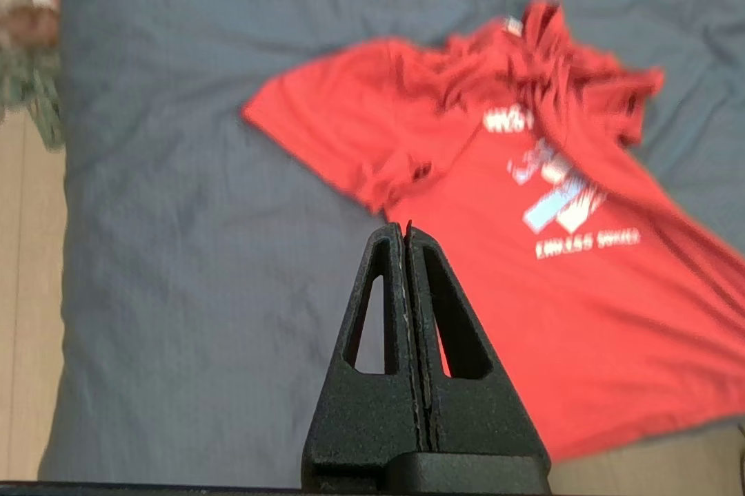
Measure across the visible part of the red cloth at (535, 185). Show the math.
Physical size: about 53.7 cm
Opposite edges: (403, 40), (742, 414)
Size in the image = sqrt((742 - 403)^2 + (414 - 40)^2) = 505 px
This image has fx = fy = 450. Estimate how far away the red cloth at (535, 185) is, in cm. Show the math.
Depth = focal length * physical size / size in the image = 450 * 53.7 / 505 = 47.9 cm
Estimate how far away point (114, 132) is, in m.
0.401
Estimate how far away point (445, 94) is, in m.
0.476
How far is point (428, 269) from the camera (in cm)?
11.1
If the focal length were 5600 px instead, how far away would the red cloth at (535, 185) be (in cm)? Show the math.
Depth = focal length * physical size / size in the image = 5600 * 53.7 / 505 = 595.5 cm
